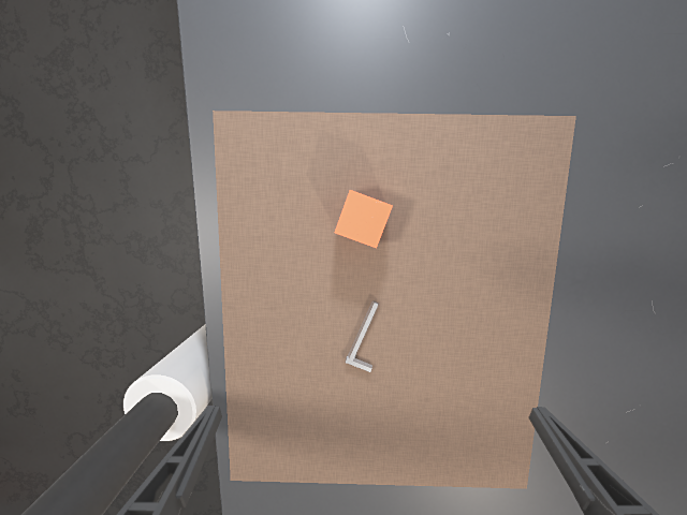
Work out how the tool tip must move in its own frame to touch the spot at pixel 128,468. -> 21.3 centimetres to the left, 20.9 centimetres down and 9.8 centimetres forward, gripper frame.
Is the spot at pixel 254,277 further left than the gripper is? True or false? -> true
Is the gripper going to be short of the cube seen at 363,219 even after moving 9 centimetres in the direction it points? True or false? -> true
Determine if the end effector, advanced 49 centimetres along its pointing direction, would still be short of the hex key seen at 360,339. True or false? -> false
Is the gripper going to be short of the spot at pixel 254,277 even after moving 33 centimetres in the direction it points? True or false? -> false
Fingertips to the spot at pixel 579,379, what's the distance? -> Close to 40.7 centimetres.
